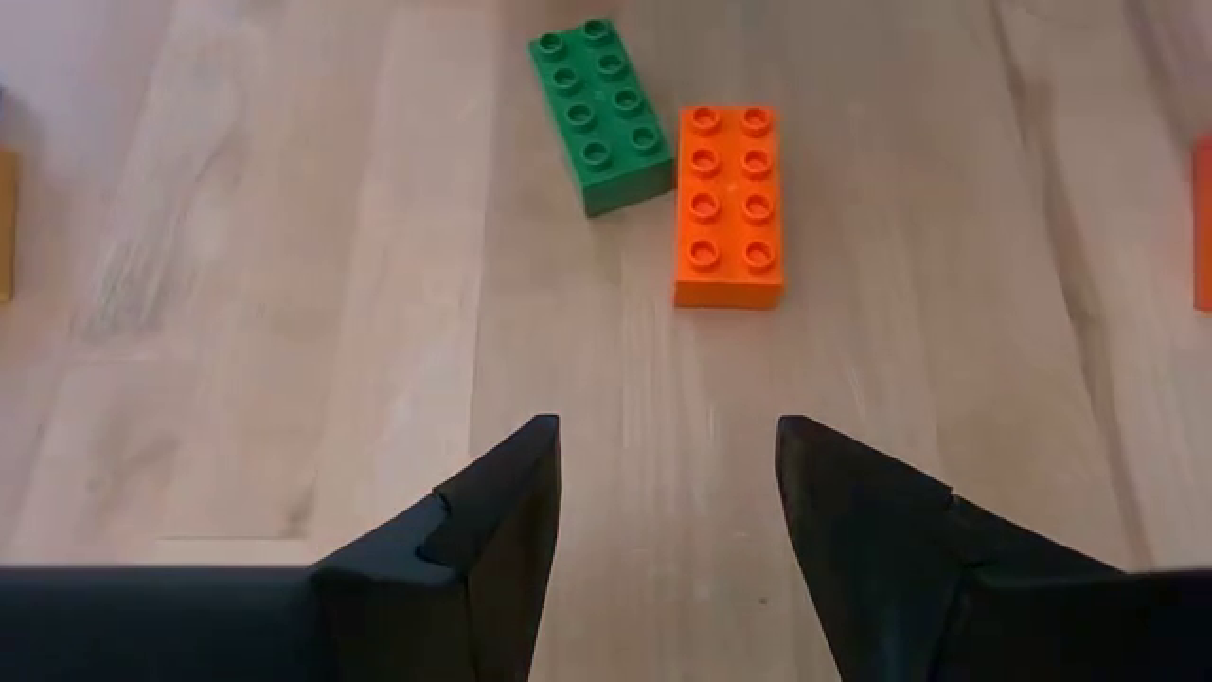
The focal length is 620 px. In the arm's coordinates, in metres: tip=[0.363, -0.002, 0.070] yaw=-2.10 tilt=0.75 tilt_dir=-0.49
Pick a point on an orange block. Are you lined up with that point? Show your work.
Orange block: at (730, 201)
Going straight down, the gripper lands at: (655, 511)
Error right in the image ≈ 0.025 m
Error up in the image ≈ 0.089 m
Image right, in the arm's axes = (cos(yaw), sin(yaw)) = (cos(-2.10), sin(-2.10)) = (-0.505, -0.863)
Image up, in the arm's axes = (-sin(yaw), cos(yaw)) = (0.863, -0.505)
Move = error right × image right + error up × image up = 0.025 × (-0.505, -0.863) + 0.089 × (0.863, -0.505) = (0.064, -0.067) m
Goal = tip + move = (0.363, -0.002) + (0.064, -0.067) = (0.427, -0.069) m
Length of the move = √(0.064² + (-0.067)²) = 0.093 m
Lined up (within 0.02 m)? 0.093 ≥ 0.02, so no
